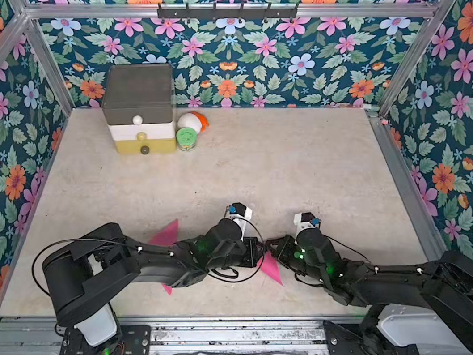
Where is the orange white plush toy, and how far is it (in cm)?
(191, 119), 111.9 cm
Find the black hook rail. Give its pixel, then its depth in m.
(187, 14), 0.931 m
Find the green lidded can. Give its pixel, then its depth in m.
(187, 138), 1.070 m
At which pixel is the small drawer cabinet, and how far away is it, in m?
(138, 112), 0.956 m
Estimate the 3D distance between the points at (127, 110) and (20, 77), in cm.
33.9
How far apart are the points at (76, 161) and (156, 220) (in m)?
0.357
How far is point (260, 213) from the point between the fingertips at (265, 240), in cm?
9.1
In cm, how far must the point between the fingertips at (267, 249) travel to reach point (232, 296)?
14.6
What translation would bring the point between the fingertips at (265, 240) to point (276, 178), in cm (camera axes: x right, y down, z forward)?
5.9, -14.9, 15.2
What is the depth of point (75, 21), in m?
0.989
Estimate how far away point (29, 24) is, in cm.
95.8
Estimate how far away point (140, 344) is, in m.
0.746
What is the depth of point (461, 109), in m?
0.889
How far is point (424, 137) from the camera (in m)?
1.043
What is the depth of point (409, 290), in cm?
51.7
